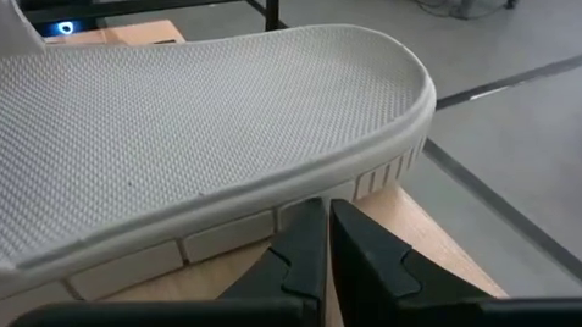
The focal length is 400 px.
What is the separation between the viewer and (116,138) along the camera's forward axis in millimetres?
116

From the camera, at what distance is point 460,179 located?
1.62 meters

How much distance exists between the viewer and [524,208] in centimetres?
151.7

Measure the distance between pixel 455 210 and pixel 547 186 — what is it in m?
0.46

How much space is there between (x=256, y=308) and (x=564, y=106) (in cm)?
251.5

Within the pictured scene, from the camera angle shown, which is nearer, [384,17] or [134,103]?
[134,103]

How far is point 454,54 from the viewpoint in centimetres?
245.1

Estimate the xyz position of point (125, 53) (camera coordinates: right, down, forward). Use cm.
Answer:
(-5.9, -3.9, 14.0)

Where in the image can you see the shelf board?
(447,259)

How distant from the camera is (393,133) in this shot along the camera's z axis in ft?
0.38

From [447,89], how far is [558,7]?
6.019 ft

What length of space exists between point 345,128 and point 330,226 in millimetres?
35

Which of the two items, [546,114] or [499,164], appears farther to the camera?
[546,114]

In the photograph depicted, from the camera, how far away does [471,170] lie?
1666 millimetres

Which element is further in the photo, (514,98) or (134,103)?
(514,98)

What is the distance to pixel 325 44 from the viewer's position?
0.485 ft

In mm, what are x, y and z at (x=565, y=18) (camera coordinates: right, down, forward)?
(2121, -1115, 2957)

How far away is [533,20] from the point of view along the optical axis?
2921 mm
